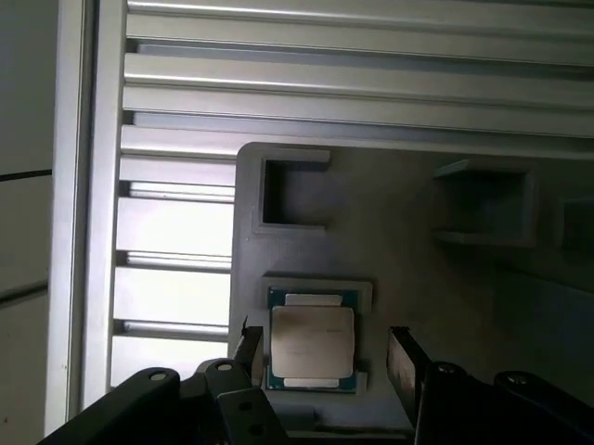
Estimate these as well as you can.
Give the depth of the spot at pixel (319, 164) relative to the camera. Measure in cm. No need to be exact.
roughly 17 cm

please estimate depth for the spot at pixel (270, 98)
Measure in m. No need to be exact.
roughly 0.20 m

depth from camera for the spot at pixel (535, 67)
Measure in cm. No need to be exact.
roughly 20 cm

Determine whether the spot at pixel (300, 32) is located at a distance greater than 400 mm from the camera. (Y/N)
N

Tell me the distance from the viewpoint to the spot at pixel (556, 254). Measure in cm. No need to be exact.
roughly 20 cm

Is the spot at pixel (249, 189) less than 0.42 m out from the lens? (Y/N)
Y

